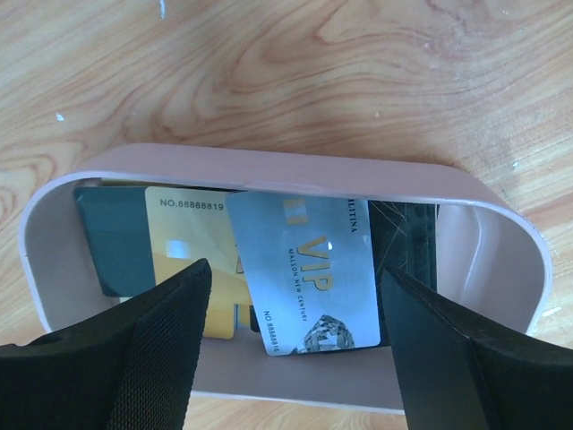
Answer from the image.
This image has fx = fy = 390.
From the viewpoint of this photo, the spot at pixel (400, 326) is 11.8 cm away.
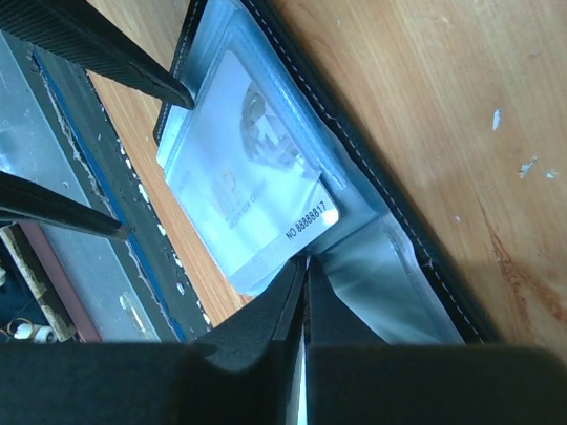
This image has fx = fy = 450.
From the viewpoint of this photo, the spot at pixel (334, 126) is 11.2 cm away.
